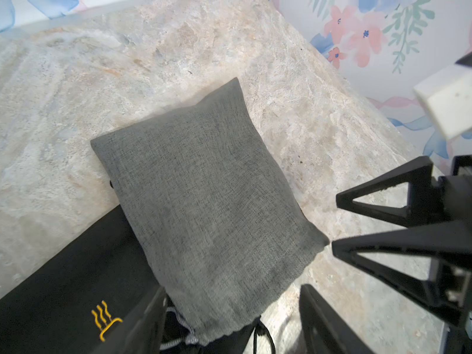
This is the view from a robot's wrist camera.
fingertip offset to the yellow logo located at (109, 324): 12.0 centimeters left / 11.5 centimeters down / 4.9 centimeters forward
remaining end effector advance to the bulging grey pouch located at (209, 199): 11.9 centimeters
side offset from the jaws to the bulging grey pouch located at (209, 199): 2.7 centimeters left
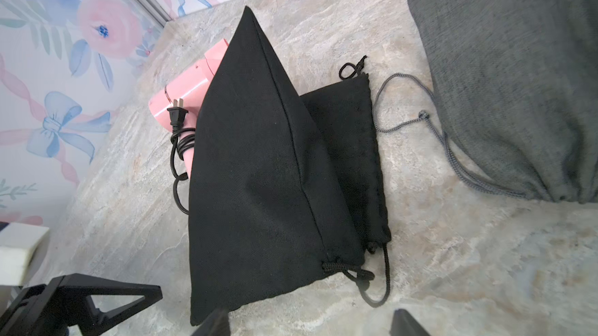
fingertip offset to the grey pouch located at (531, 92): 16.7 centimeters right / 7.3 centimeters up / 12.9 centimeters forward
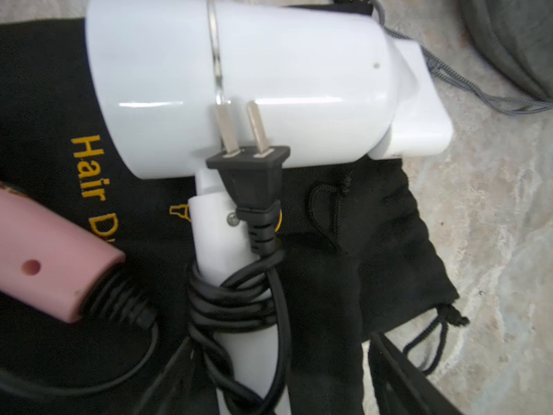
fingertip offset to the white hair dryer located at (260, 82): 0.8 centimeters left / 8.9 centimeters up / 3.6 centimeters forward
